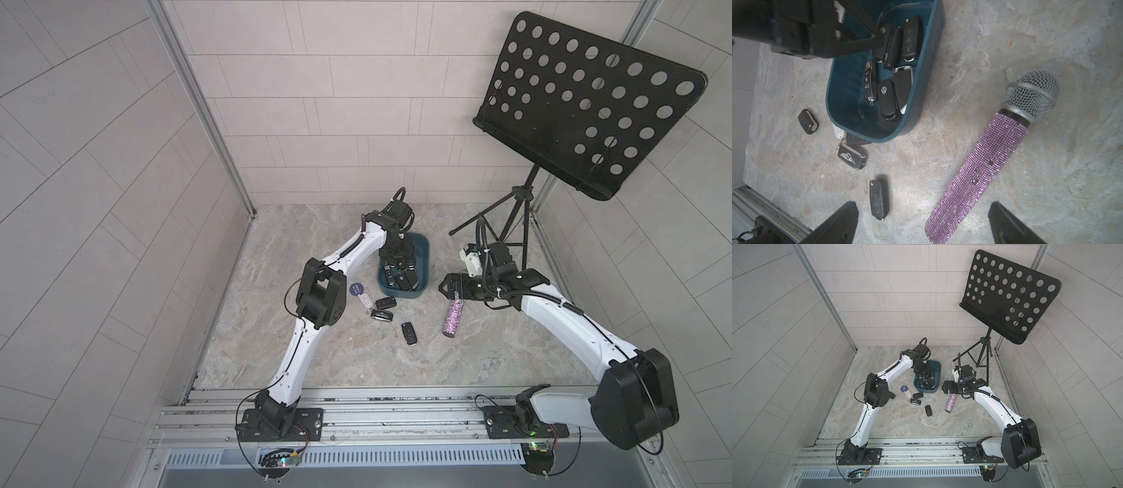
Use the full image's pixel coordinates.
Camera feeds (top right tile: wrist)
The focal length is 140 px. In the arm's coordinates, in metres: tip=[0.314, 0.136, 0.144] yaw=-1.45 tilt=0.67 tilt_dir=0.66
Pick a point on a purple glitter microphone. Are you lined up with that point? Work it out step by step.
Purple glitter microphone: at (986, 164)
Going straight down, the gripper lands at: (954, 170)
Error right in the picture ~ 0.044 m
Error up in the picture ~ 0.016 m
Picture right, in the arm's axes = (cos(yaw), sin(yaw)) = (cos(-1.45), sin(-1.45)) = (0.121, -0.993)
Picture up, in the arm's axes = (-sin(yaw), cos(yaw)) = (0.993, 0.121)
Move = error right * picture right + error up * picture up = 0.044 * (0.121, -0.993) + 0.016 * (0.993, 0.121) = (0.021, -0.042) m
New position = tip + move = (0.314, 0.136) + (0.021, -0.042) = (0.335, 0.094) m
Length of the move = sqrt(0.021**2 + (-0.042)**2) = 0.047 m
Lined up (within 0.02 m)? 0.047 >= 0.02, so no
